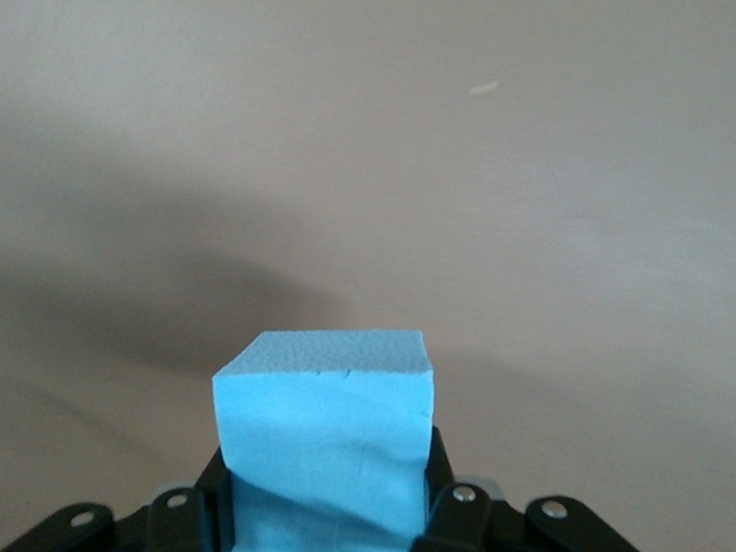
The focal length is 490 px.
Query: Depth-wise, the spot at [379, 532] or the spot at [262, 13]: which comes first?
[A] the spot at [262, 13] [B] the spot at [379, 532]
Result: B
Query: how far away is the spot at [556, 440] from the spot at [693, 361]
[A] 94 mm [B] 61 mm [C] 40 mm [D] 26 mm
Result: A
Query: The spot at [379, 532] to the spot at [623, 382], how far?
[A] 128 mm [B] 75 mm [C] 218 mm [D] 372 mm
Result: C
